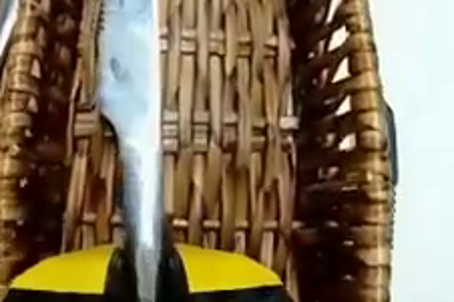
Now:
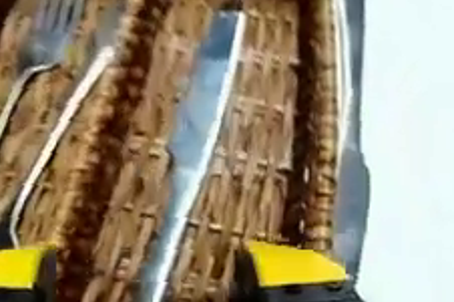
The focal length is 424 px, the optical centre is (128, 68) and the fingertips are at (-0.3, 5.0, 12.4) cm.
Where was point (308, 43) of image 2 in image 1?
out of view
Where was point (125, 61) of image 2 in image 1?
[43, 4]
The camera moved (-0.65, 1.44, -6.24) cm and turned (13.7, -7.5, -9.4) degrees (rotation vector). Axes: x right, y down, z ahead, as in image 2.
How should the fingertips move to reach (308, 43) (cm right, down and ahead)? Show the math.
Match in image 1: out of view, so can't triangulate
Estimated depth ≈ 19.5 cm
Right of the camera ≈ 8.8 cm
Down from the camera ≈ -1.2 cm
Offset = (right, down, depth) - fingertips = (8.8, -1.2, 19.5) - (-0.3, 5.0, 12.4) = (9.1, -6.2, 7.1) cm
Between the fingers? no
